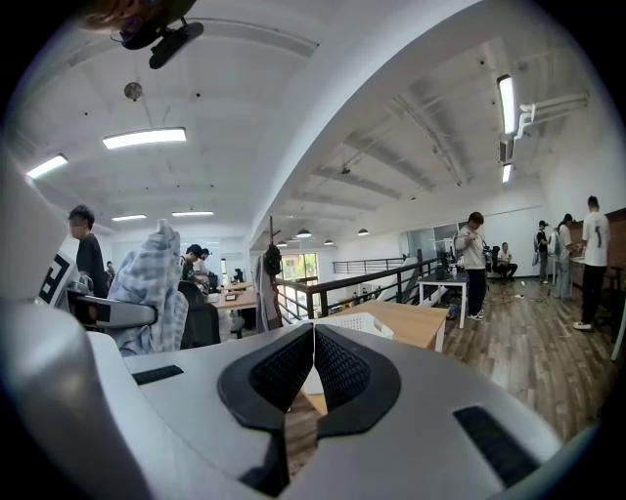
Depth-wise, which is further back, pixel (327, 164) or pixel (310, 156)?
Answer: pixel (327, 164)
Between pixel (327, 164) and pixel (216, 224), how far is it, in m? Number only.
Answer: 4.04
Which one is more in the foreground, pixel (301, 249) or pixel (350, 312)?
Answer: pixel (350, 312)
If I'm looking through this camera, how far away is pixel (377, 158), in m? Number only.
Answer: 2.97
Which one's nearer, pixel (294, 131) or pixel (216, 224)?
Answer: pixel (294, 131)
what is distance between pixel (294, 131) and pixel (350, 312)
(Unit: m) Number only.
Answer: 1.85
